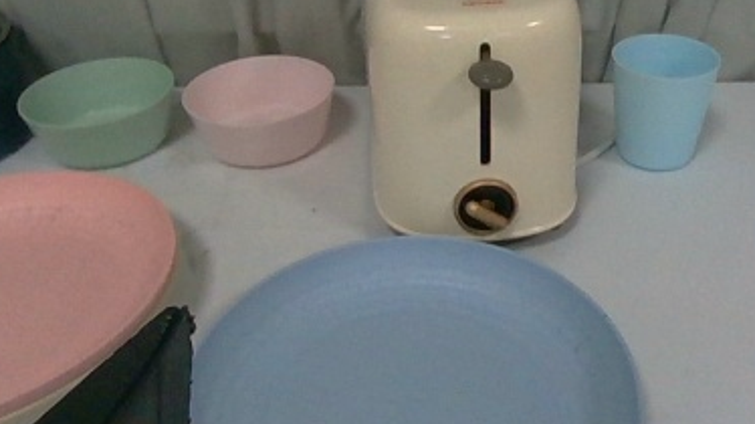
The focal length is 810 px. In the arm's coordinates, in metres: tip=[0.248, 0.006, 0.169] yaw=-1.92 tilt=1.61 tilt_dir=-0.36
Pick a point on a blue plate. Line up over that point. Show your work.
Blue plate: pixel (410, 412)
Where the gripper would land: below the image
Gap right in the image ≈ -0.021 m
Gap up in the image ≈ 0.215 m
Image right, in the arm's axes = (cos(yaw), sin(yaw)) = (cos(-1.92), sin(-1.92)) = (-0.342, -0.940)
Image up, in the arm's axes = (-sin(yaw), cos(yaw)) = (0.940, -0.342)
Move = gap right * image right + gap up * image up = -0.021 * (-0.342, -0.940) + 0.215 * (0.940, -0.342) = (0.209, -0.054) m
New position = tip + move = (0.248, 0.006) + (0.209, -0.054) = (0.457, -0.048) m
Length of the move = sqrt(0.209^2 + (-0.054)^2) = 0.216 m
Already lined up (within 0.02 m)? 0.216 >= 0.02, so no
